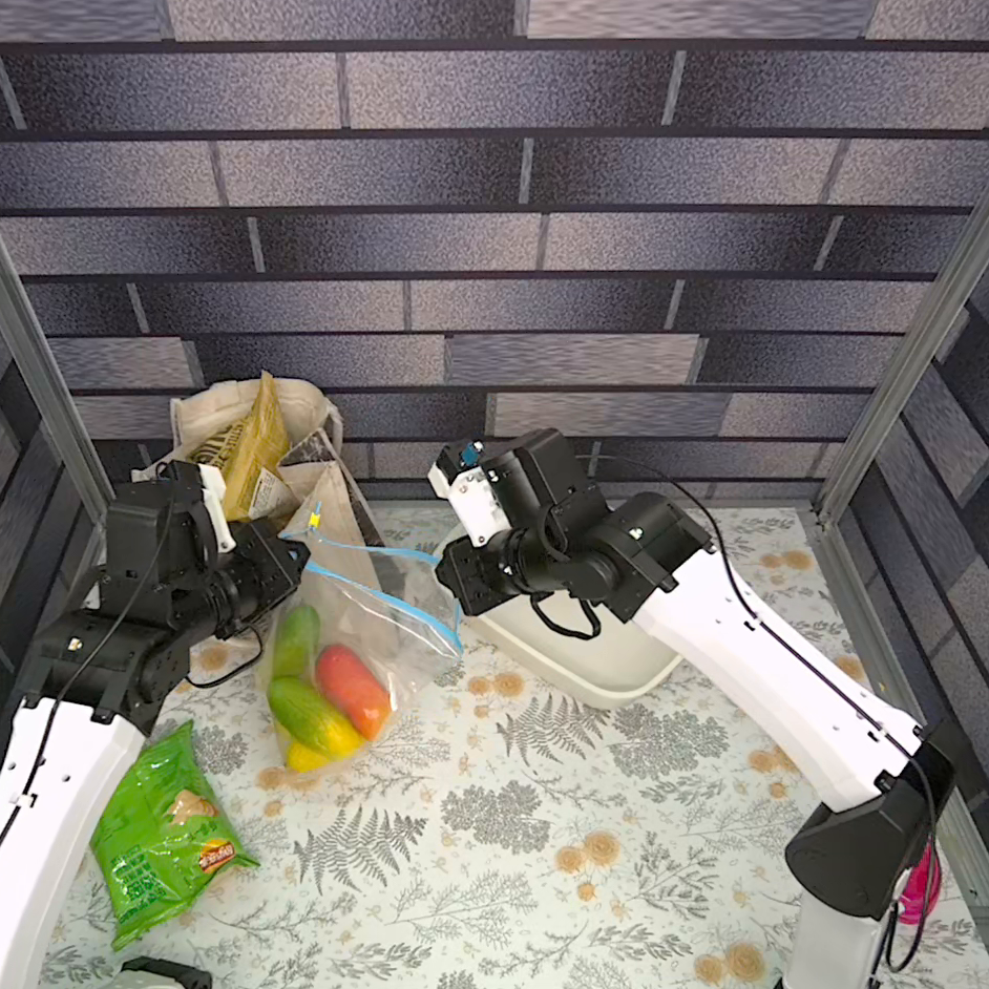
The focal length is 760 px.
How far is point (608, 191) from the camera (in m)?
0.90
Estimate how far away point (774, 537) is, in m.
1.20
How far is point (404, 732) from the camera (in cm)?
98.2
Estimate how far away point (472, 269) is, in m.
0.97
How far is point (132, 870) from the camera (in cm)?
80.7
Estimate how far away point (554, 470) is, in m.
0.56
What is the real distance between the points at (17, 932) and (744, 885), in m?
0.75
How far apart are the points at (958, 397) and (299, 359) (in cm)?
87.0
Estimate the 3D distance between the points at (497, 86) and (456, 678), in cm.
69.9
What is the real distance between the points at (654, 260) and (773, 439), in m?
0.38
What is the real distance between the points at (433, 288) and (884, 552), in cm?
77.7
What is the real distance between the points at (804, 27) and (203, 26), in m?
0.61
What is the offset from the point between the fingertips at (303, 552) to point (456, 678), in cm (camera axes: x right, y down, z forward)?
15.5, 16.1, 30.9
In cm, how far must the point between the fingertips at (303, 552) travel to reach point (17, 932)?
39.3
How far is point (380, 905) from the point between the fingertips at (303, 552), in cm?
41.4
